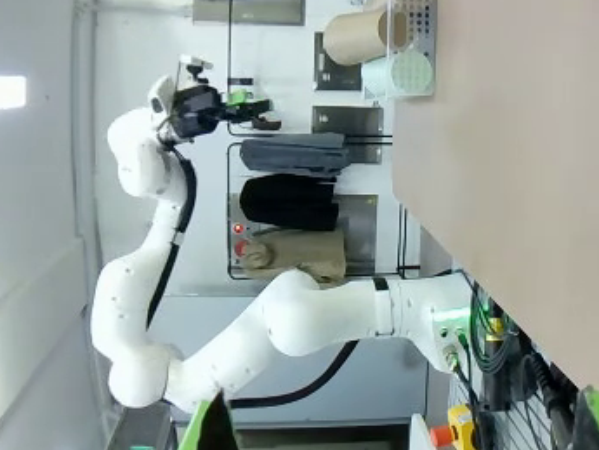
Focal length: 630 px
The spot at pixel (443, 313) is at a depth of 1089 mm.
The basket at (421, 2) appears at a camera distance of 879 mm.
Seen from the camera, the spot at pixel (506, 28) lies at a depth of 596 mm.
The basket at (421, 2) and the spot at pixel (577, 92) sit about 493 mm from each other.
Judging by eye, the spot at pixel (573, 197) is 453 mm from the camera.
